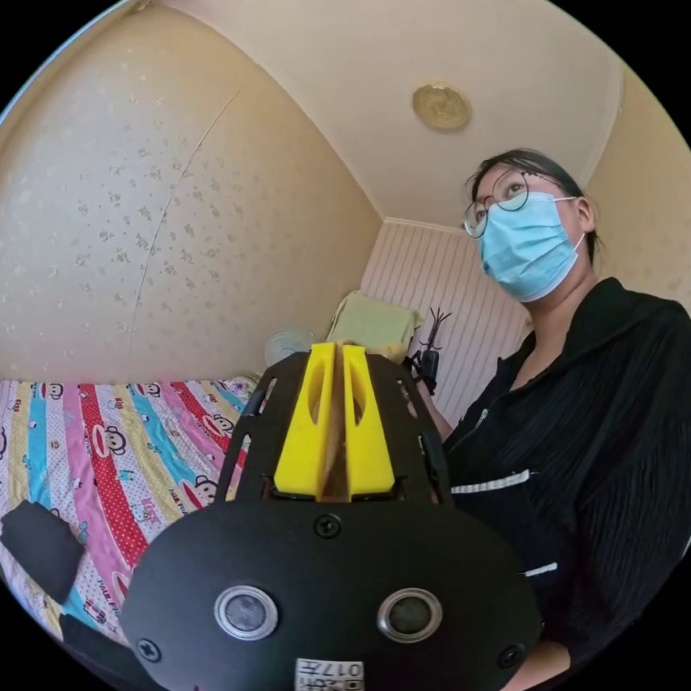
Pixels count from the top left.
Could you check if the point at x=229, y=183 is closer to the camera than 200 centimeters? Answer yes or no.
Yes
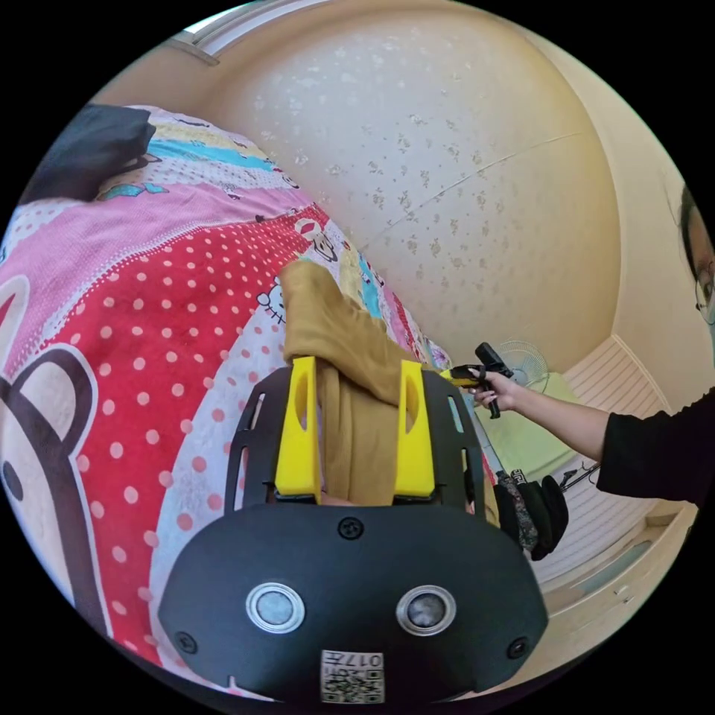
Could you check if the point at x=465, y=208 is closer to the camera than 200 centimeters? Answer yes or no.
Yes
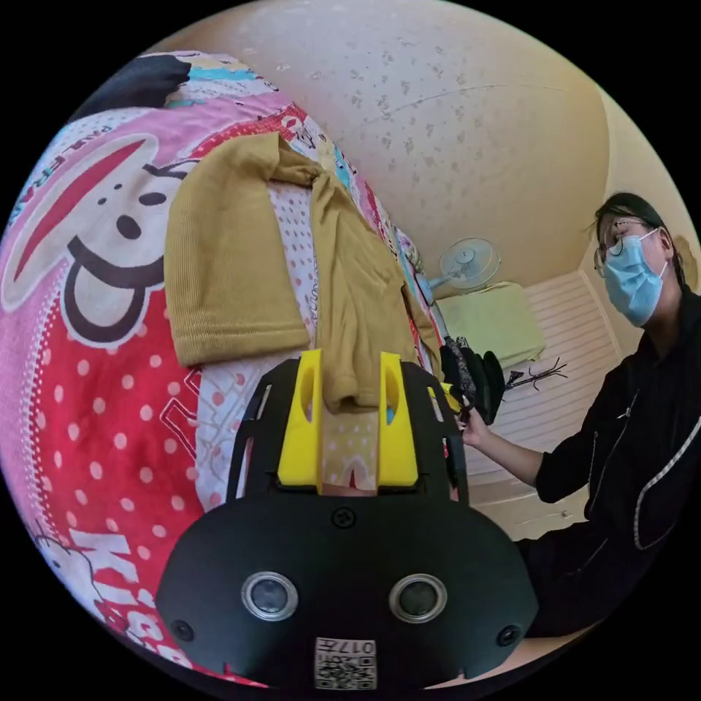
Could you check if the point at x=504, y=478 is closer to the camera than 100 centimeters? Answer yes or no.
No
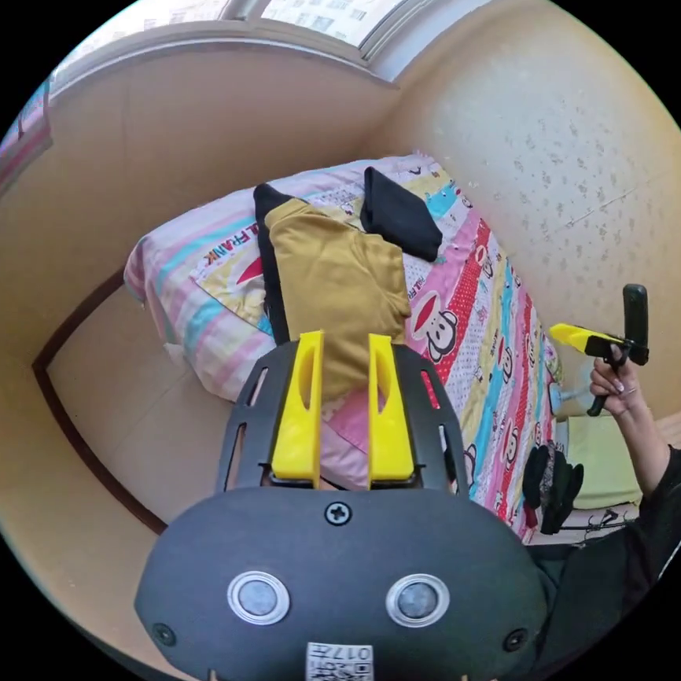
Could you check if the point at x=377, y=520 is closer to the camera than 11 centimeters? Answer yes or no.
Yes
